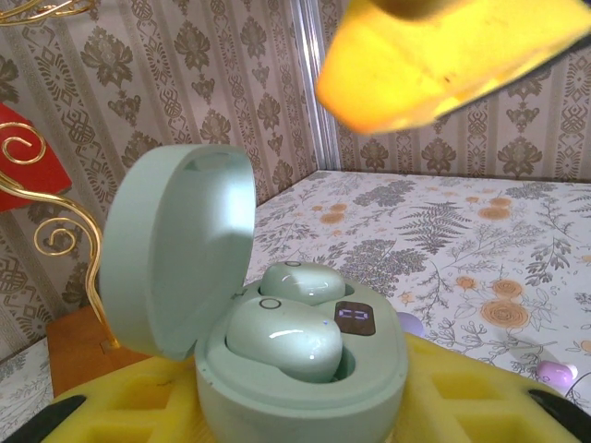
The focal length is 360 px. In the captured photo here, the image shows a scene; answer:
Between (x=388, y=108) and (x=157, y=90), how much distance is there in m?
0.534

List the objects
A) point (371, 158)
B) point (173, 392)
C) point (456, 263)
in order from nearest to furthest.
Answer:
1. point (173, 392)
2. point (456, 263)
3. point (371, 158)

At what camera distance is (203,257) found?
0.079m

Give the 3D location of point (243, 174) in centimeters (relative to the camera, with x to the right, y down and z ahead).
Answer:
(-1.4, -1.2, 9.2)

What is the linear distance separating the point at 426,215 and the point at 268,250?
243 millimetres

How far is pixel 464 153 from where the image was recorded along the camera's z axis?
68.3 cm

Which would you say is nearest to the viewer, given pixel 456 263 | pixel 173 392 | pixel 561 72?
pixel 173 392

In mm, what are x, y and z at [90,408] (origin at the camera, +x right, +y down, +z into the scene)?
(-33, 30, 57)

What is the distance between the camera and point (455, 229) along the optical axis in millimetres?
490

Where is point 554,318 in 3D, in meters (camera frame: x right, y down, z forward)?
(0.229, 0.087, 0.319)

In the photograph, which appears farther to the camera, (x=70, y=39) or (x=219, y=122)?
(x=219, y=122)

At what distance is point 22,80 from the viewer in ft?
1.322

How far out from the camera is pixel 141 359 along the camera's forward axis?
34.3 centimetres

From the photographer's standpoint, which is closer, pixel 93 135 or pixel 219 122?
pixel 93 135

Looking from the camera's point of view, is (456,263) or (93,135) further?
(93,135)

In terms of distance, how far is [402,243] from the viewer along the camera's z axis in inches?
18.99

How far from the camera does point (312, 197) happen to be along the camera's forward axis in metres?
0.696

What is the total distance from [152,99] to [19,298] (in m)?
0.313

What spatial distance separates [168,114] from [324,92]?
0.530m

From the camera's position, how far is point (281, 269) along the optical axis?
8.6 cm

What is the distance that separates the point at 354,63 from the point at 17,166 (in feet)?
1.291

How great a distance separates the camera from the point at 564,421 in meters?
0.052

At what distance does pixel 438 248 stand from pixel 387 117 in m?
0.412
